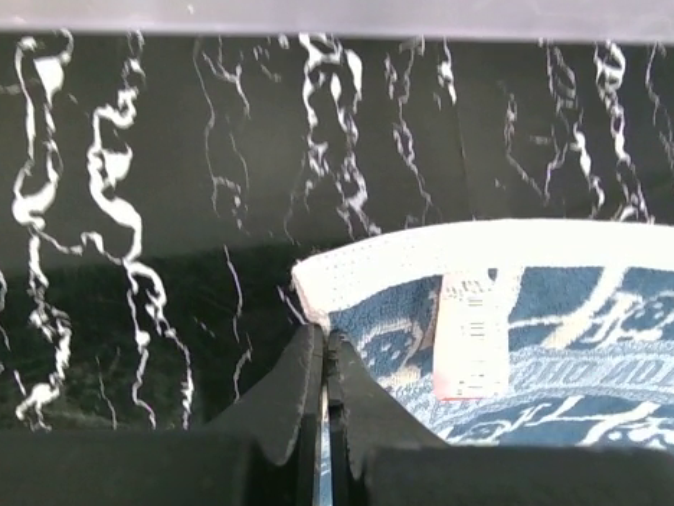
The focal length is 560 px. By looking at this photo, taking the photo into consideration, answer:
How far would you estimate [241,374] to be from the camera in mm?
313

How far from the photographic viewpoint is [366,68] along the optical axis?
0.36m

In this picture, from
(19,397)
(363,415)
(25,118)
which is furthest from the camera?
(25,118)

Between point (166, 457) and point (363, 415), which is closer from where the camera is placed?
point (166, 457)

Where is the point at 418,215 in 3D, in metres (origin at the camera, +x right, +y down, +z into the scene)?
(0.051, -0.023, 0.357)

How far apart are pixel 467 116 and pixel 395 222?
0.09m

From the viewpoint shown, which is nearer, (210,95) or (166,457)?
(166,457)

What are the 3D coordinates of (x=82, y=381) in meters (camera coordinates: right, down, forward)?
(-0.134, 0.068, 0.292)

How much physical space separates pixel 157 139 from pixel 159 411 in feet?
0.50

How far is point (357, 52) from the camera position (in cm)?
36.5

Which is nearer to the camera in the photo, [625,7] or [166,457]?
[166,457]

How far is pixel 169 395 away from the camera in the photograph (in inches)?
11.87

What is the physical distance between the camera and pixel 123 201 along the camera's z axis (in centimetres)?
31.2

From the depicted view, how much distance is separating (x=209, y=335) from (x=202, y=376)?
23 millimetres

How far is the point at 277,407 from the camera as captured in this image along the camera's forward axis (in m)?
0.09

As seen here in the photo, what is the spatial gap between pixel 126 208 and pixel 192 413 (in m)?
0.12

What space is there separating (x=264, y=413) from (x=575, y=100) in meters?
0.39

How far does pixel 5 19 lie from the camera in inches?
12.07

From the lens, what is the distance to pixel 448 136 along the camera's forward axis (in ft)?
1.22

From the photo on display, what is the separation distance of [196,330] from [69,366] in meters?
0.07

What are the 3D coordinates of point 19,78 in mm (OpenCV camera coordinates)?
(-175, -96, 309)

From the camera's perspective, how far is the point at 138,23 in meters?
0.33

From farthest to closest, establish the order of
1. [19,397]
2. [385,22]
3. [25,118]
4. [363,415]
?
[385,22]
[25,118]
[19,397]
[363,415]
